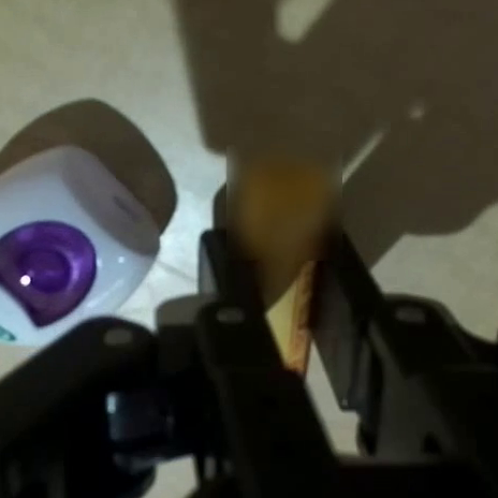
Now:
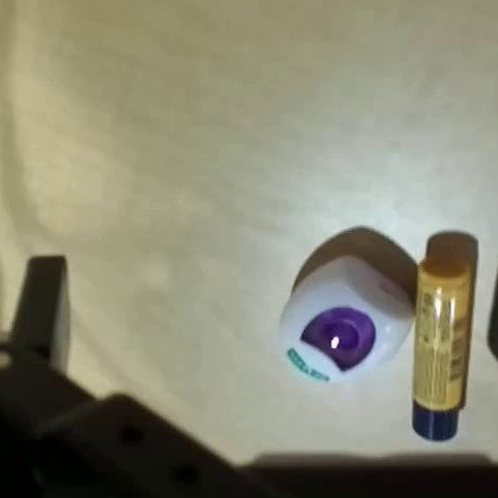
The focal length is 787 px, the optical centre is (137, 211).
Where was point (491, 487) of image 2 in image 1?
on the gripper
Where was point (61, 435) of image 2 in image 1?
on the gripper
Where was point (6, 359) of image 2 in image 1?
on the gripper
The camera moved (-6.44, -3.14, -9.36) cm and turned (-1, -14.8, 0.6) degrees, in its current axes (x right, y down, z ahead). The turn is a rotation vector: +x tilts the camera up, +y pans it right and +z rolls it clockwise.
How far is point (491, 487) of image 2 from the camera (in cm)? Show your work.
Match in image 1: it moves with the camera, so can't triangulate
Estimated depth: about 9.3 cm
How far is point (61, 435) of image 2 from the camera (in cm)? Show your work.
Match in image 1: it moves with the camera, so can't triangulate
Estimated depth: about 9.2 cm
